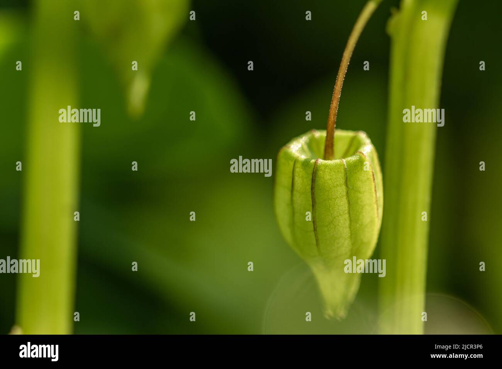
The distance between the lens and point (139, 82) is 14.1 cm.
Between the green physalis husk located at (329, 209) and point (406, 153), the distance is 1.2 cm.
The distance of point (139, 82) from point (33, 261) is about 3.1 cm.
